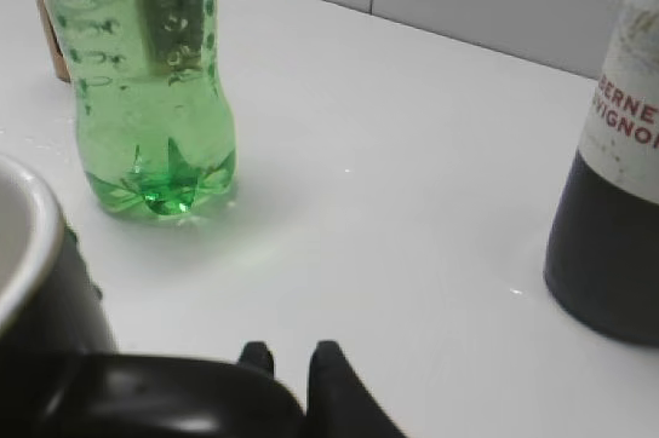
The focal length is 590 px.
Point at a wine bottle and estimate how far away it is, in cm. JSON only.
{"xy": [615, 248], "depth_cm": 16.3}
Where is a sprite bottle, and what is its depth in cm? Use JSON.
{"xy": [155, 126], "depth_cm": 20.7}
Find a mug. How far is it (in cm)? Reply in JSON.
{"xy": [26, 402], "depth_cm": 7.4}
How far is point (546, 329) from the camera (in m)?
0.181
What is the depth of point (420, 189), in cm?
24.4
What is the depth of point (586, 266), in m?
0.173
